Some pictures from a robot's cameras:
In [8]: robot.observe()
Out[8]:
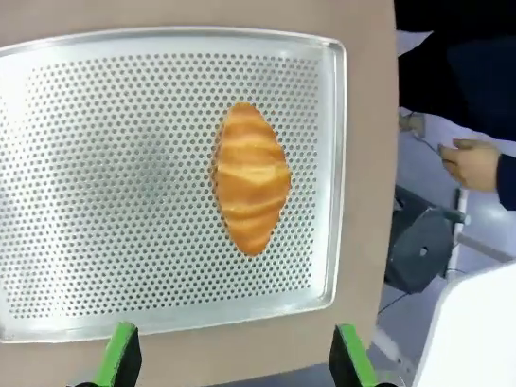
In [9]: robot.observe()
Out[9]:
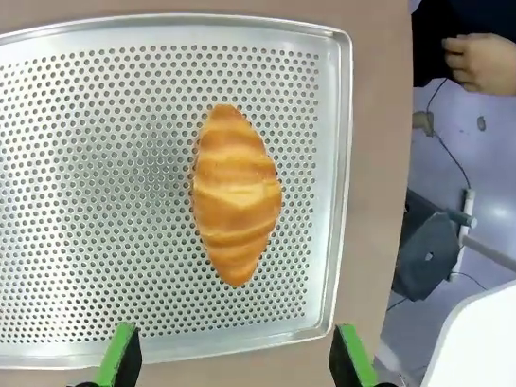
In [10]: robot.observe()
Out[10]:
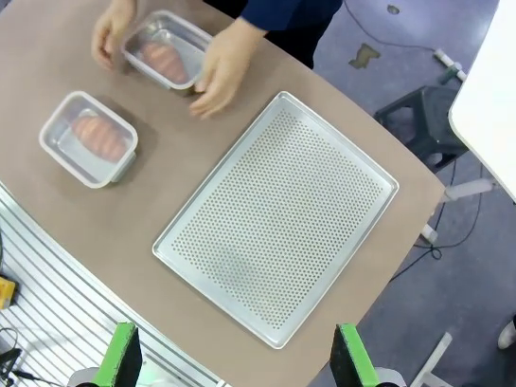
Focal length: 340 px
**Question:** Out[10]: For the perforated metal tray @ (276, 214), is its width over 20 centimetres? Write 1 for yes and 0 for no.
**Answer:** 1

